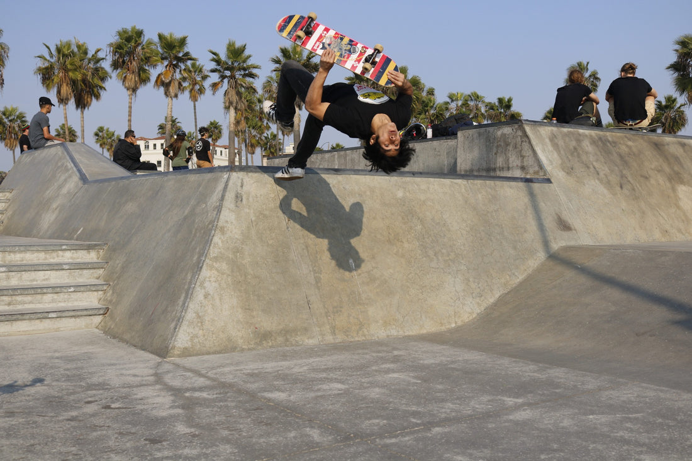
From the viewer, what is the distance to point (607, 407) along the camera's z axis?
3.60 meters

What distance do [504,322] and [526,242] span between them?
5.58 ft

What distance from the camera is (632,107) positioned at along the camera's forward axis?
1096 cm

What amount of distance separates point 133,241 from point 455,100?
6517 cm

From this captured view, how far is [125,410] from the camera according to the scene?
356cm

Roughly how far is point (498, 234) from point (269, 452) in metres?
5.30

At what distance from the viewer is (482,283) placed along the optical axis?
6.97 m

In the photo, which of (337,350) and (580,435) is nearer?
(580,435)

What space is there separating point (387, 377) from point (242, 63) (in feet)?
174

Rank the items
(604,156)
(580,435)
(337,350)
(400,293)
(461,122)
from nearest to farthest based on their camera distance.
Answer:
1. (580,435)
2. (337,350)
3. (400,293)
4. (604,156)
5. (461,122)

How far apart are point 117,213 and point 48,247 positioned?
1.01 metres

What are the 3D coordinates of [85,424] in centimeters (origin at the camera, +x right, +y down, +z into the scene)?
(-143, 106, 331)

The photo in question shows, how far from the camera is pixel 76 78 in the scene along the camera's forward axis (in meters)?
52.3

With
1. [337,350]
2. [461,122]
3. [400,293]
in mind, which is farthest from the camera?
[461,122]

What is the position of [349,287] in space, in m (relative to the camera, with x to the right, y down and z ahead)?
(0.04, 0.59, 6.18)

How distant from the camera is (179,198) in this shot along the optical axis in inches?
265

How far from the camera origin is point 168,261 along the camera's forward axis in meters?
5.98

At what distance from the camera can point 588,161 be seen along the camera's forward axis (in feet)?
31.4

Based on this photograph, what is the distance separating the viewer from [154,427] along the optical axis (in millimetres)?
3252

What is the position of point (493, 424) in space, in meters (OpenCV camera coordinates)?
(0.81, 1.06, 3.29)

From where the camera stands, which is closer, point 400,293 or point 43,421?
point 43,421

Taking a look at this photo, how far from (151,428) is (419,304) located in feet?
12.1

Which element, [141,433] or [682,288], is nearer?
[141,433]
